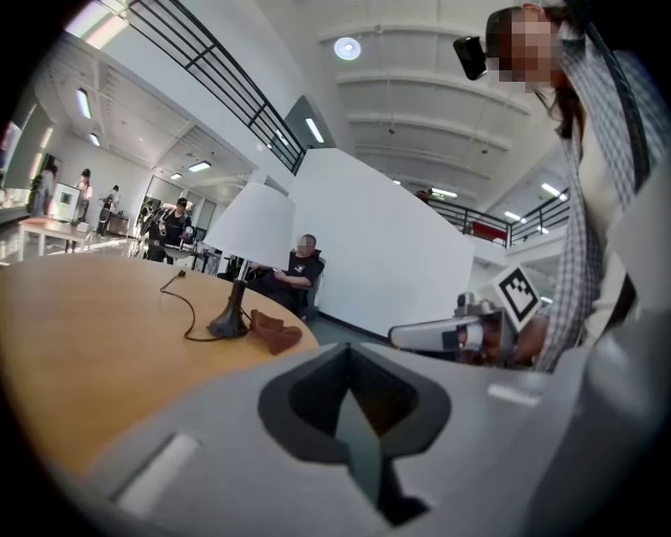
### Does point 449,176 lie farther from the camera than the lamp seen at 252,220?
yes

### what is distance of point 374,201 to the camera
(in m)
2.53

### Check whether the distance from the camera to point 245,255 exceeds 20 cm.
yes

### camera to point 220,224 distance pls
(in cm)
27

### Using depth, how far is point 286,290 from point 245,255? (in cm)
128

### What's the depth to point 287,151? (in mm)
2949

